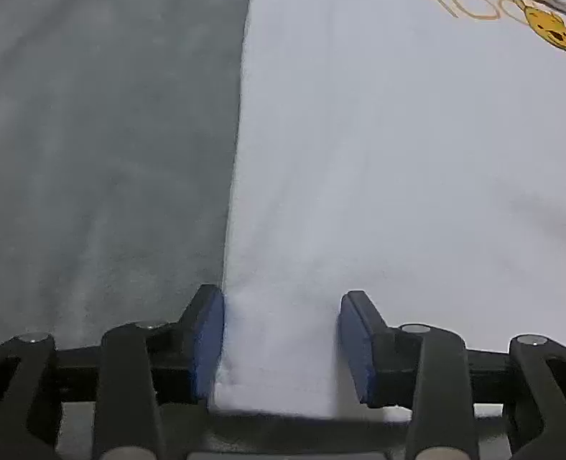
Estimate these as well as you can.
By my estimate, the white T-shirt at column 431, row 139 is 234 mm from the camera.
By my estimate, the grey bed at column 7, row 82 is 194 mm from the camera.
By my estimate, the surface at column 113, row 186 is 182 mm from the camera.
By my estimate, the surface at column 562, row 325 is 186 mm from the camera.
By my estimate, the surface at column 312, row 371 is 155 mm from the camera.
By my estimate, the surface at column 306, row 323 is 164 mm from the camera.
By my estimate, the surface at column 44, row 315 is 150 mm from the camera.
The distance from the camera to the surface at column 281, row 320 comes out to 163 mm.
